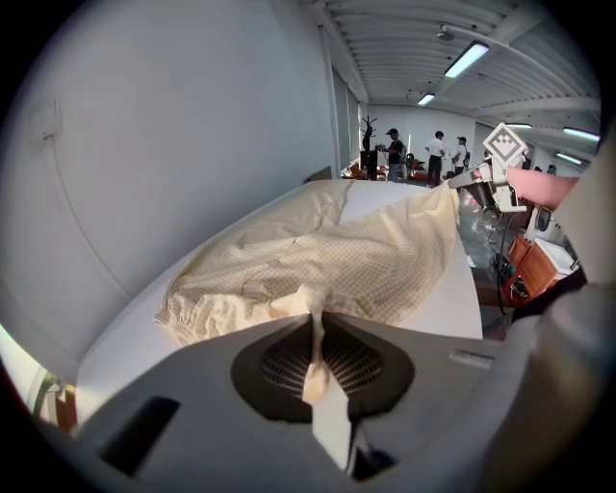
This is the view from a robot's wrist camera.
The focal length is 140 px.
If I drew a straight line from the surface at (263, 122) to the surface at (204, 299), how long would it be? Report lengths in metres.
Approx. 0.762 m
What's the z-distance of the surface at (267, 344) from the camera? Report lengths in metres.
Approx. 0.062 m
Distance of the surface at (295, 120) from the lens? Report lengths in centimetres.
Approx. 76.1 cm
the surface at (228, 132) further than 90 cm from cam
No
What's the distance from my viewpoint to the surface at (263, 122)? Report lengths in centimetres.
Approx. 55.2 cm
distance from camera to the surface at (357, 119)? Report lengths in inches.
Approx. 128.2 in
